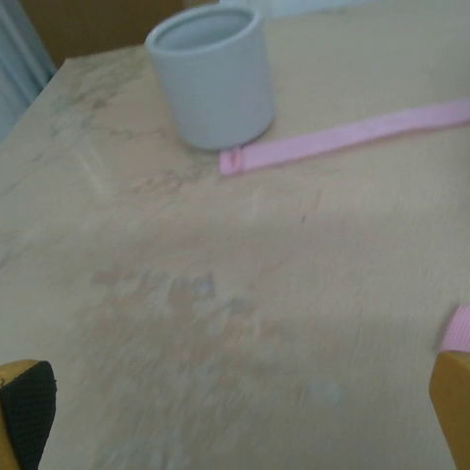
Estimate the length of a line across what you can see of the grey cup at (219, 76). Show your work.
Real size ≈ 7.0 cm
Endpoints: (161, 86), (270, 68)
Apparent size = √((270 - 161)² + (86 - 68)²) = 110 px
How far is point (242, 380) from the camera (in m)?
0.16
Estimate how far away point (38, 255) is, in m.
0.23
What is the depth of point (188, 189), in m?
0.25
